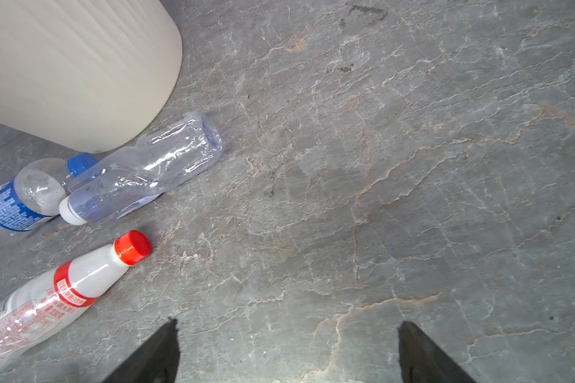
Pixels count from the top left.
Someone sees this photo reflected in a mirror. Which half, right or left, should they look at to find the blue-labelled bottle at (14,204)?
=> Right
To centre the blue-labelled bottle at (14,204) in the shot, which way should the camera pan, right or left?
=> Left
